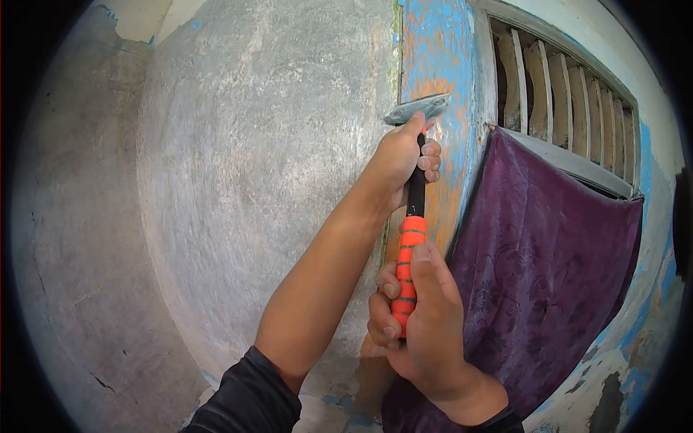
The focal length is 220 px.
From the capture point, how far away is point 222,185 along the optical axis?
0.400 meters

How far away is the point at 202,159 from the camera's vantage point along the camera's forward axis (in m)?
0.389

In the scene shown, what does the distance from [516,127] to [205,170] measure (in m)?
0.648

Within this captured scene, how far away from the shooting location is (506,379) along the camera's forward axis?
1.313ft

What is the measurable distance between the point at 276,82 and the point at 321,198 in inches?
9.19

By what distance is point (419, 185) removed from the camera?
0.224 metres

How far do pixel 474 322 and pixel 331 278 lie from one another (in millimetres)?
345

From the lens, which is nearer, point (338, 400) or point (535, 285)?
point (535, 285)

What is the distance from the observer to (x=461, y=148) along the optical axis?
31.4cm

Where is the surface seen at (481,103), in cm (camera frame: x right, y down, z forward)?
(21.8, -20.4, 28.7)

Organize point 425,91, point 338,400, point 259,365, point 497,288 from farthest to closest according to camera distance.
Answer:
point 338,400
point 497,288
point 425,91
point 259,365

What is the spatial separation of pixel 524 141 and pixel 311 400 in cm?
94.1

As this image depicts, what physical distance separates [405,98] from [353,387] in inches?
28.37

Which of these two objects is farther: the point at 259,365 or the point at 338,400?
the point at 338,400

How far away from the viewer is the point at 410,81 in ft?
0.959

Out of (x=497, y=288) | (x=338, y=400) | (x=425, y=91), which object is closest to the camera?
(x=425, y=91)

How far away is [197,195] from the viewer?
41.8 centimetres

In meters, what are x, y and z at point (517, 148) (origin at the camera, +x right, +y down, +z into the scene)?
(0.269, -0.123, 0.271)

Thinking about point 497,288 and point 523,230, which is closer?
point 523,230

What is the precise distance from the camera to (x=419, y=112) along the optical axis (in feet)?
0.811

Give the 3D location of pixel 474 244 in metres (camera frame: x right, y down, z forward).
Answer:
(0.197, 0.031, 0.315)

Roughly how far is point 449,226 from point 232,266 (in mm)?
465

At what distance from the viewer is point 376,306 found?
18.5cm
